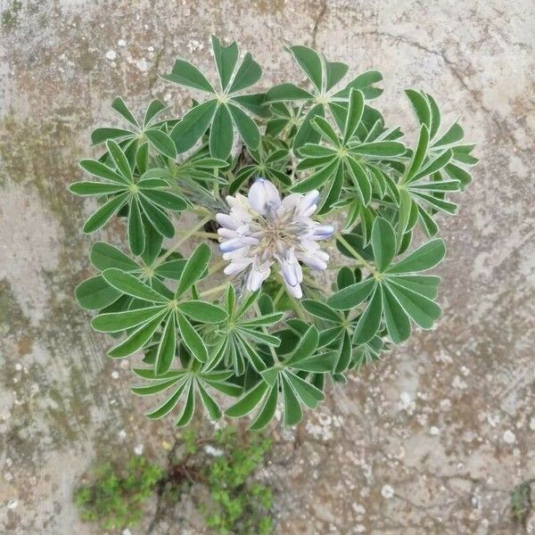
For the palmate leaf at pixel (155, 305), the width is 8.3 centimeters.
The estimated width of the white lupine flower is 6.3 centimeters.
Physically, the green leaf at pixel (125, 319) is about 4.3 centimeters in length.
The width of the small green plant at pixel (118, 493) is 5.7 centimeters.
